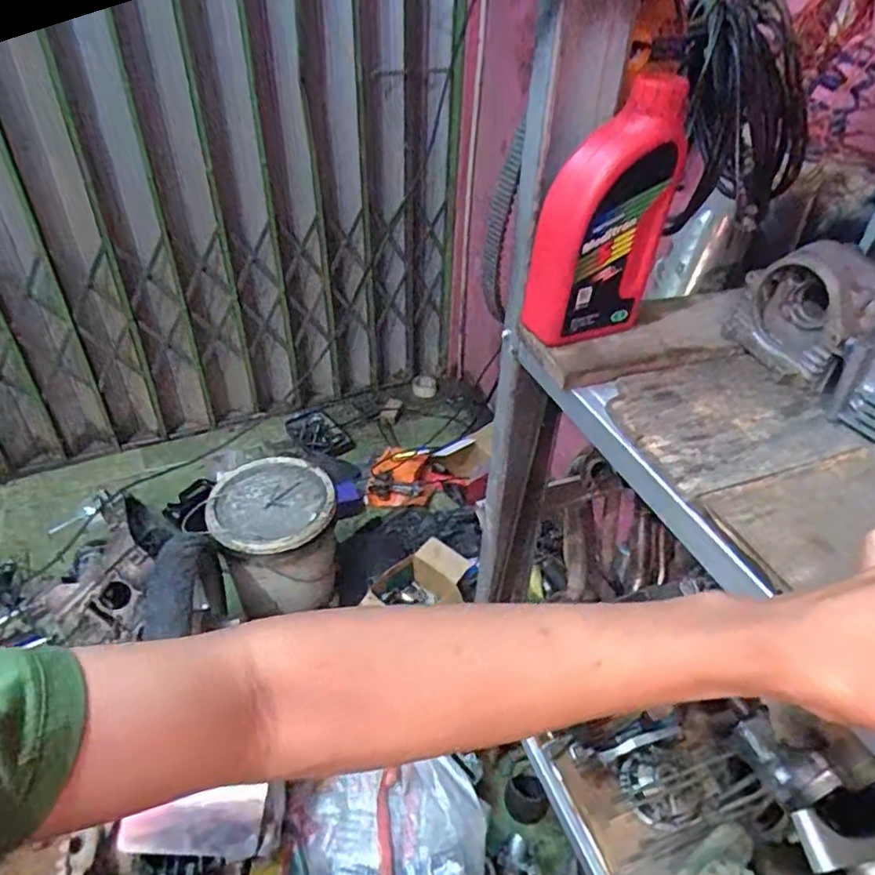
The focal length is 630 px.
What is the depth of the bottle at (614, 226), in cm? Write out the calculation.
Endpoints: (647, 71), (560, 346)
Physical span ≈ 25.9 cm
Apparent span = √((647 - 560)² + (346 - 71)²) = 288 px
Depth = focal length · physical span / apparent span = 630 · 25.9 / 288 = 56.7 cm
